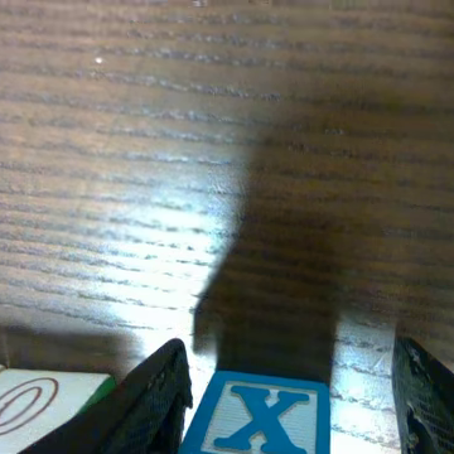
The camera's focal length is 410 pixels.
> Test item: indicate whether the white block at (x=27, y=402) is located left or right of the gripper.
left
